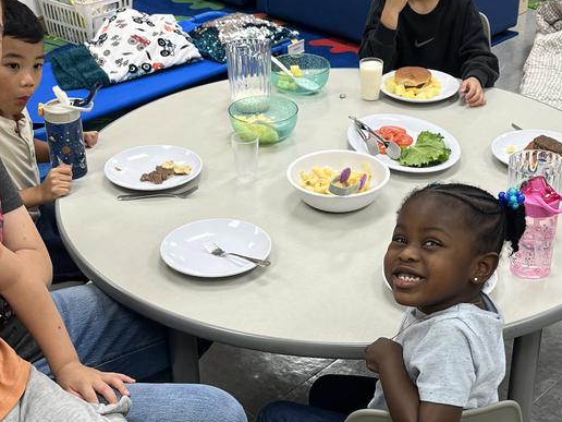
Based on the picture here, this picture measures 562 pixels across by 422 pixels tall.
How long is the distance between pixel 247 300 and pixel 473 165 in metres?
0.73

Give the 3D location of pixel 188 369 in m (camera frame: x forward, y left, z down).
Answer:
(1.89, 0.20, 0.34)

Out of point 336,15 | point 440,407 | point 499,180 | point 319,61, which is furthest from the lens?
point 336,15

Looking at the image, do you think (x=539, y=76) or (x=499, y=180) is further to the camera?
(x=539, y=76)

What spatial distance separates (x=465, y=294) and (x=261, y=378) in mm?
1127

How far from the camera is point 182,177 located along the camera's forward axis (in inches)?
79.5

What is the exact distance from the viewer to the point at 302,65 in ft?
8.27

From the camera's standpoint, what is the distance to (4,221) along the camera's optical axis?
1.81 metres

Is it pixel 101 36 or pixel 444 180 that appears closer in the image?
pixel 444 180

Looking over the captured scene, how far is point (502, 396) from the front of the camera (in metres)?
2.32

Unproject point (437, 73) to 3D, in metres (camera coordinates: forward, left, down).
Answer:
(2.55, -0.46, -0.40)

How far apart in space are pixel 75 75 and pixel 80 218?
67.7 inches

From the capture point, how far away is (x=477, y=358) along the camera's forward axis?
4.53 ft

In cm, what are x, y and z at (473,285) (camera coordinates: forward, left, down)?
(145, -32, 12)

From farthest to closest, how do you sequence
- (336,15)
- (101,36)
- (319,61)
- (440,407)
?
(336,15) → (101,36) → (319,61) → (440,407)

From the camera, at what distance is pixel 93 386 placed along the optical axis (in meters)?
1.61

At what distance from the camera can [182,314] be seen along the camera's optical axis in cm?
162

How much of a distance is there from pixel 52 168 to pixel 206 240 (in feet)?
1.48

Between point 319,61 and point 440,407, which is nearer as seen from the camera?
point 440,407

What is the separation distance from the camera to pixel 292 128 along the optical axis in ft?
7.32

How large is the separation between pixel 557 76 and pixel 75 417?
10.0ft

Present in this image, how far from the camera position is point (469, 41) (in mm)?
2721

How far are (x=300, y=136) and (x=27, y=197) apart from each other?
0.68 meters
